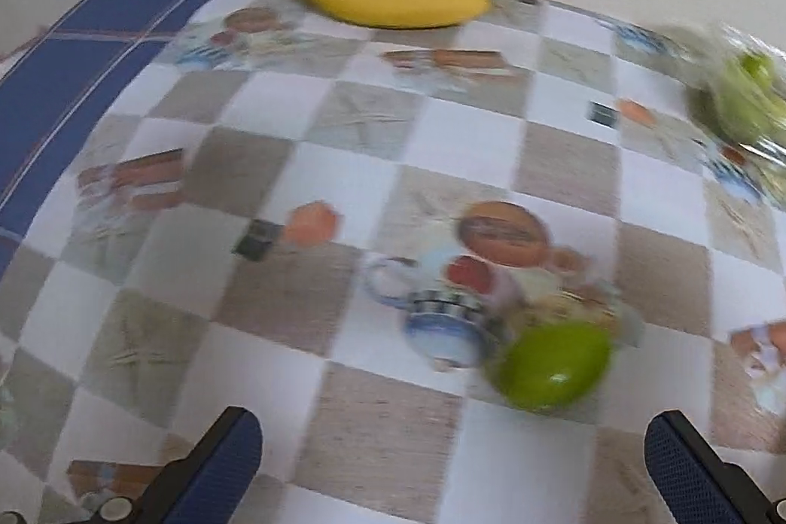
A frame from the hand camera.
Edge to edge, how wide is the green fruit at <555, 361>?
approx. 35 millimeters
how far away is the green fruit at <555, 361> from the camera in this shot
approx. 183 millimeters
